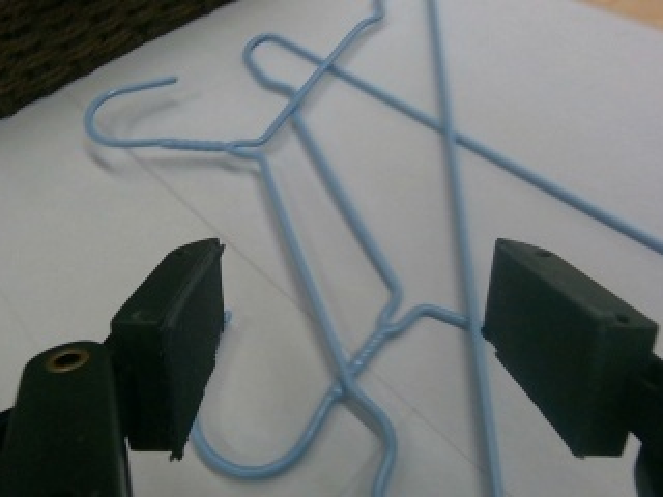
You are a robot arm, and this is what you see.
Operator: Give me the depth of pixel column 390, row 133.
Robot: About 25.2 cm
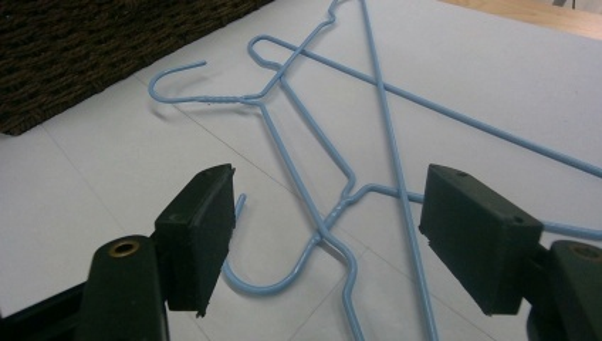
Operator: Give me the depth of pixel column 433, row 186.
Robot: About 9.5 cm
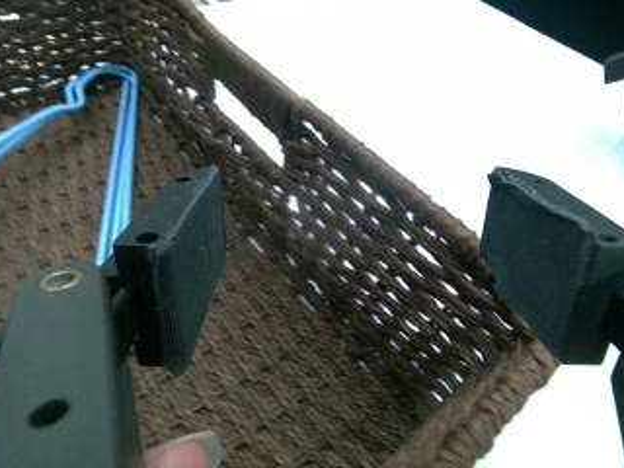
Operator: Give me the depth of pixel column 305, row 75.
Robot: About 42.4 cm
